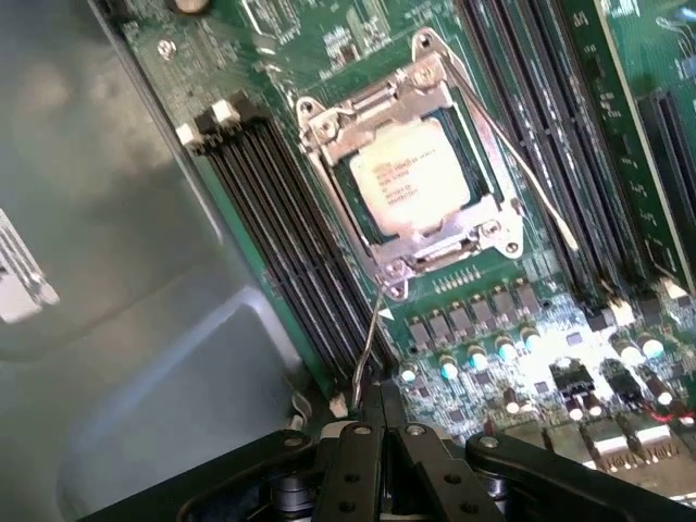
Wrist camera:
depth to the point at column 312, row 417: 220 mm.
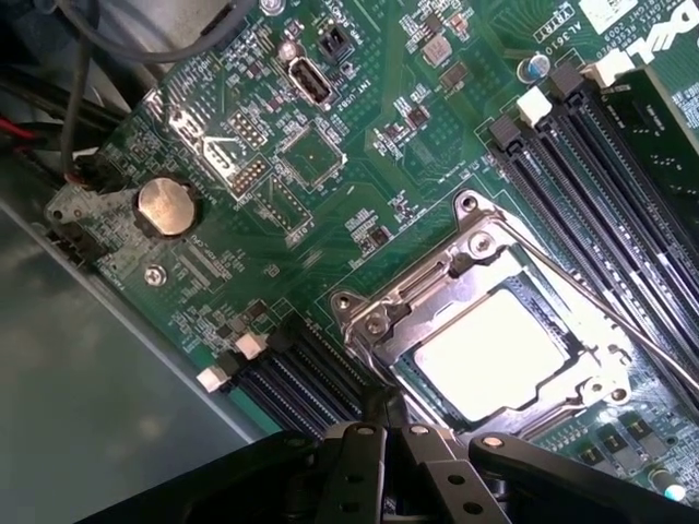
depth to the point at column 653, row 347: 153 mm.
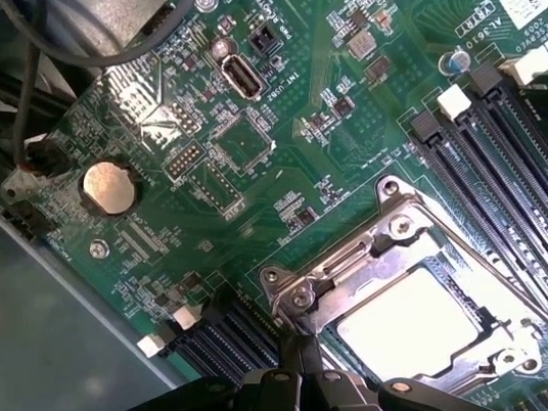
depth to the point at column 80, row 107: 146 mm.
